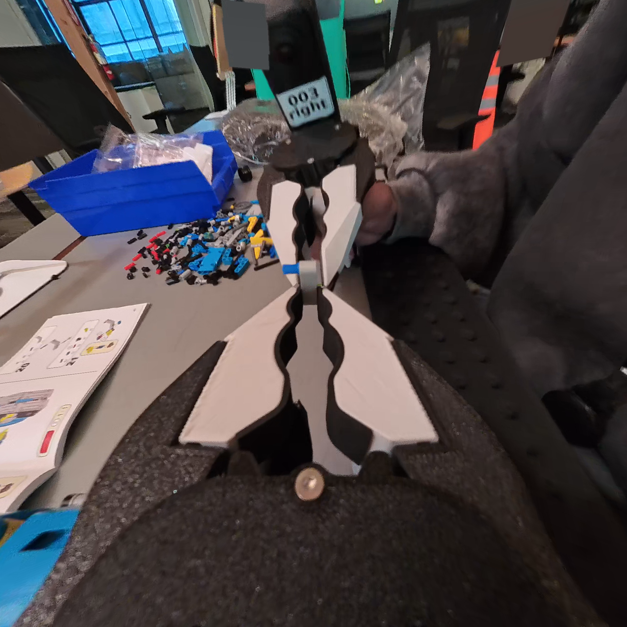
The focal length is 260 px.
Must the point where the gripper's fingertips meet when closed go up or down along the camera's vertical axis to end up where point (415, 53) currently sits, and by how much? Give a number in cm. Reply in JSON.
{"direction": "up", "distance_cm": 72.4}

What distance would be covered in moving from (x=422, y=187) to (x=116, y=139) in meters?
0.578

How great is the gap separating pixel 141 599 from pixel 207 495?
0.014 m

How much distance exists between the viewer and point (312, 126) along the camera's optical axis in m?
0.226

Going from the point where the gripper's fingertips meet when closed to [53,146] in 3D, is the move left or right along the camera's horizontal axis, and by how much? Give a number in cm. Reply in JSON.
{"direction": "left", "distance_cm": 39.8}

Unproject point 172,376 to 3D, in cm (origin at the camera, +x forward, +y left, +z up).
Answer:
(25.0, 13.4, -6.0)

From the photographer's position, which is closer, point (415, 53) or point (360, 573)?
point (360, 573)

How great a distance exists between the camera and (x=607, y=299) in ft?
0.536

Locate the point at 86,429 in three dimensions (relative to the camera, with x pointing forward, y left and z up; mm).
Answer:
(222, 192, -98)

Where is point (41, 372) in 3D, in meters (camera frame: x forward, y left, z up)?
(0.264, 0.272, -0.059)

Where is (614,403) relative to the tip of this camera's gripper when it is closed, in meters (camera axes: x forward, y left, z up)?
(0.003, -0.178, -0.068)

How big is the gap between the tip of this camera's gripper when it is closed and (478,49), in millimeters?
1337

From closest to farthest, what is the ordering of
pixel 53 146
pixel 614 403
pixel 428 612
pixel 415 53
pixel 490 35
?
pixel 428 612 → pixel 614 403 → pixel 53 146 → pixel 415 53 → pixel 490 35

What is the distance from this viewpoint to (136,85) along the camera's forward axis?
400.7 cm

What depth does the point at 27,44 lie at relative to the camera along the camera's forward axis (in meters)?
3.600

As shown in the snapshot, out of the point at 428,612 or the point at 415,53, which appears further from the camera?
the point at 415,53

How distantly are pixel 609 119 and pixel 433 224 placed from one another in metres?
0.144

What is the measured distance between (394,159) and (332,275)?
680mm

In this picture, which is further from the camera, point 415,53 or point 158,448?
point 415,53

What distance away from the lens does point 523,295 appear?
0.733 ft

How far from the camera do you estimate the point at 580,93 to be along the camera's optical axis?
0.643 feet

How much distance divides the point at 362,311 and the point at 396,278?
51mm

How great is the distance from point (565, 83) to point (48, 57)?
1971mm

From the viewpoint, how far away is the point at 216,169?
0.586 metres

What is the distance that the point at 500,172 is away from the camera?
283 millimetres

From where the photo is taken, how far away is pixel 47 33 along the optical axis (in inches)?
150.38

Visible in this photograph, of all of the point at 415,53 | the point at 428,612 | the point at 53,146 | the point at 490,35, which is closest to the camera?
the point at 428,612
